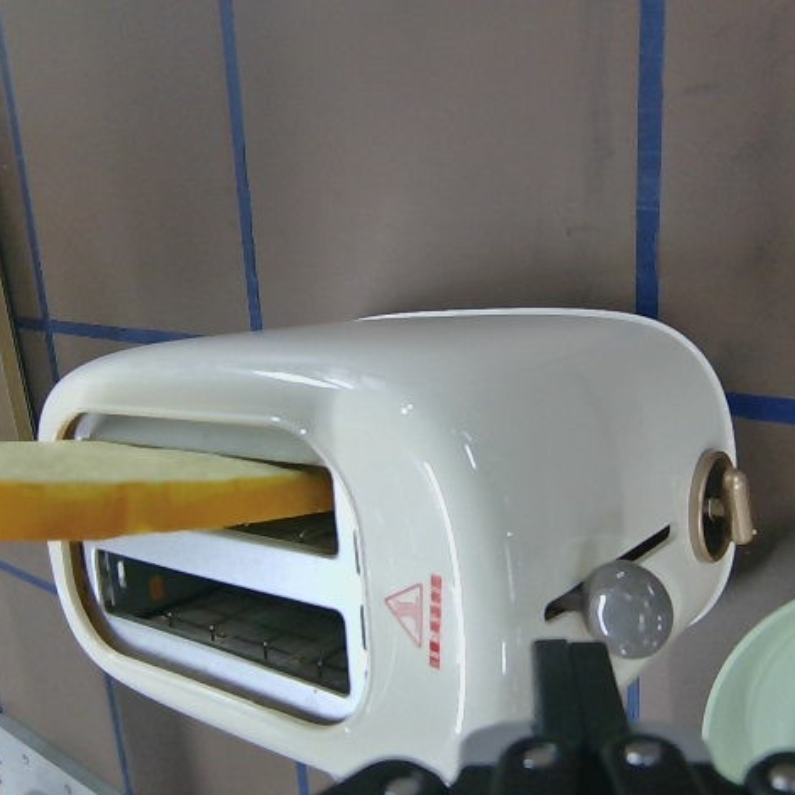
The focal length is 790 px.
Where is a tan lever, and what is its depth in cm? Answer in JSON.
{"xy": [728, 506], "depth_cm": 27.0}
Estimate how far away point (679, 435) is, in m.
0.26
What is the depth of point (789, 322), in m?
0.29
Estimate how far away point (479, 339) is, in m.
0.24
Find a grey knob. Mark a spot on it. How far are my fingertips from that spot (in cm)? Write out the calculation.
Where the fingertips would meet: pixel (568, 689), depth ≈ 16.0 cm
Grey knob: pixel (628, 609), depth ≈ 18.7 cm
Forward = object depth - fingertip depth = 18.7 - 16.0 = 2.7 cm
Right of the fingertips ≈ 1.6 cm
Down from the fingertips ≈ -0.9 cm
Straight-line distance = √(forward² + right² + down²) = √(2.7² + 1.6² + (-0.9)²) = 3.3 cm
